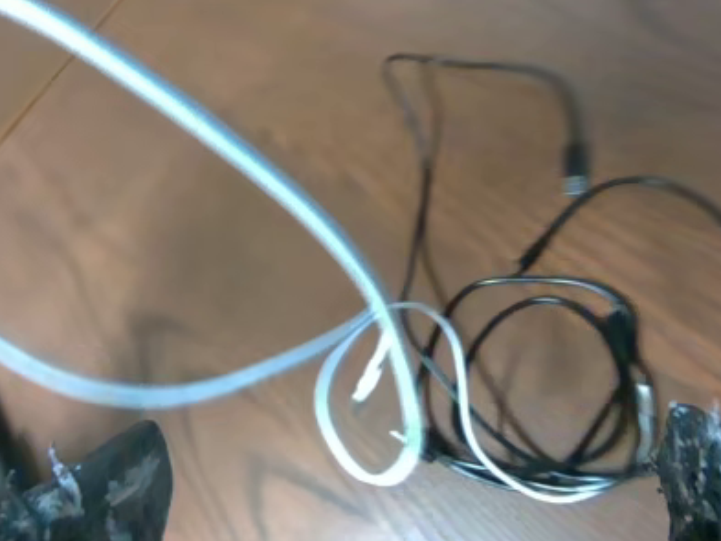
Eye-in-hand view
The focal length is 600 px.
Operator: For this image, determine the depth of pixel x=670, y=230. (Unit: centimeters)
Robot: 36.6 centimeters
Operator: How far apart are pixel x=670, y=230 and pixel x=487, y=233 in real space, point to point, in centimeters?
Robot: 12.3 centimeters
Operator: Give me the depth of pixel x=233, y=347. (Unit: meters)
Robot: 0.508 meters
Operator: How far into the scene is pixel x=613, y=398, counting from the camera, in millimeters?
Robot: 344 millimeters
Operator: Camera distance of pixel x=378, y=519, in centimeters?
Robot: 38.7 centimeters
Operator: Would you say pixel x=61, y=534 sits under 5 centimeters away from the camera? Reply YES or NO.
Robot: NO
